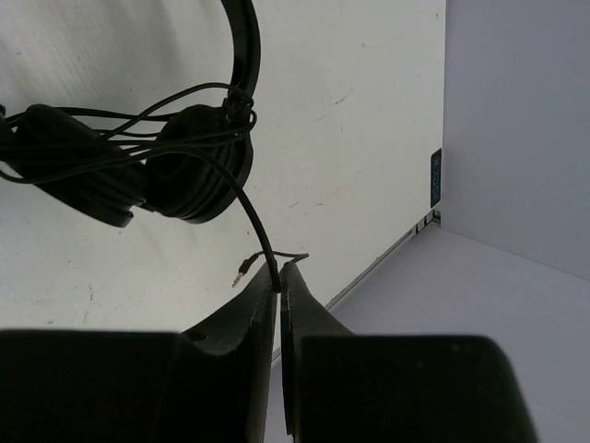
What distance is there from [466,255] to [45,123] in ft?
2.16

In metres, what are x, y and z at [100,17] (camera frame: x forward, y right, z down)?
(0.249, -0.136, -0.147)

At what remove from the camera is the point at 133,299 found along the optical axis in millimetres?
335

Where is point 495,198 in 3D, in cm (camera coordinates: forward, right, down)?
(60.3, 33.7, -4.7)

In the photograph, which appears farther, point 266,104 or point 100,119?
point 266,104

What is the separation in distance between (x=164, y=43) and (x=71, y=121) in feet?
0.45

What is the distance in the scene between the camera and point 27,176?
17.2 centimetres

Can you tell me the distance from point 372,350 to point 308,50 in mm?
390

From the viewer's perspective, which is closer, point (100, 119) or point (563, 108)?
point (100, 119)

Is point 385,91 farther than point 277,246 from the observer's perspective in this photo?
Yes

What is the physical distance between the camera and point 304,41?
1.200 feet

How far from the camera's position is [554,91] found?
18.07 inches

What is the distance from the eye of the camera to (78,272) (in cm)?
29.5

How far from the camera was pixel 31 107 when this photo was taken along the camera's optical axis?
0.563 ft

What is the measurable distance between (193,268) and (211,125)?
0.653ft

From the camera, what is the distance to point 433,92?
54.7 cm

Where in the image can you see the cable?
[251, 217]

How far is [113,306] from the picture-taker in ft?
1.06
